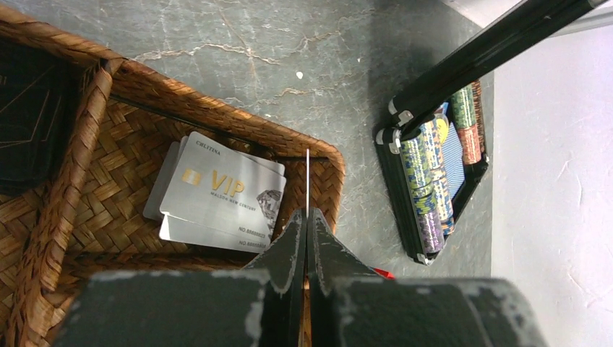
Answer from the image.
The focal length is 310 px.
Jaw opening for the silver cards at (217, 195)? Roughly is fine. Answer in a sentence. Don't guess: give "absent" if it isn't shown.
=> The width of the silver cards at (217, 195) is 9 centimeters.
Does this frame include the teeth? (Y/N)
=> N
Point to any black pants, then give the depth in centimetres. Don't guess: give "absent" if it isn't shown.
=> absent
